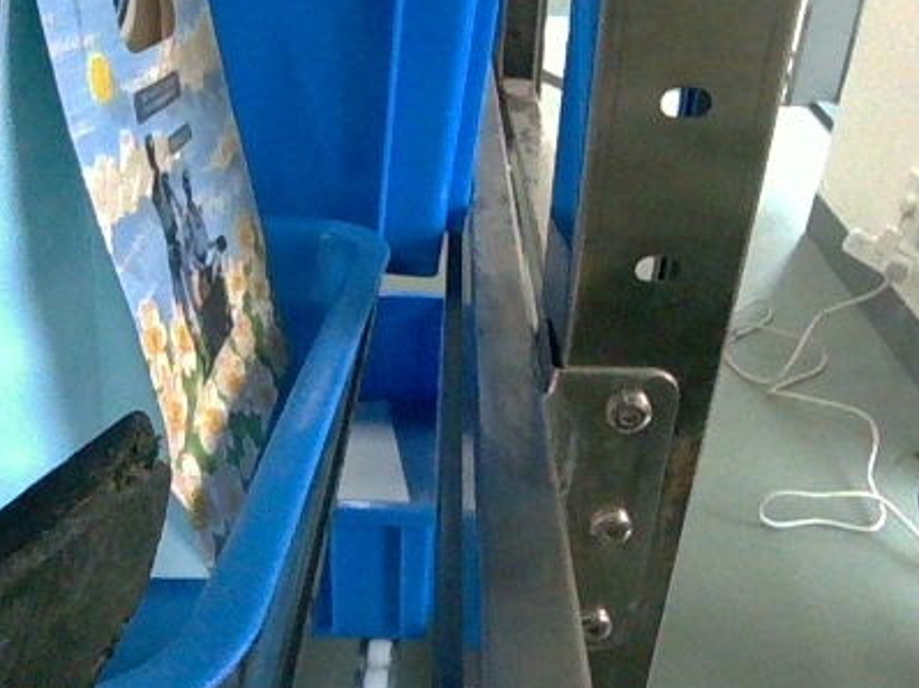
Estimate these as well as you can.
Q1. How much farther forward along the approach axis is the blue bin @ <257, 564> than the fingertips?
A1. 5.7 cm.

Q2. How much approach distance remains between the fingertips and the flower gift bag @ <130, 241>?
A2. 9.4 cm.

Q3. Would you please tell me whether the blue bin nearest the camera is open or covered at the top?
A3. It is open at the top.

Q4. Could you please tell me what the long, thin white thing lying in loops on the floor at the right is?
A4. It appears to be a white electrical cable.

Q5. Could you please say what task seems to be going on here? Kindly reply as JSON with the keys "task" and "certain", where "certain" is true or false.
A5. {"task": "picking items from or placing items into a blue bin on a metal rack", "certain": false}

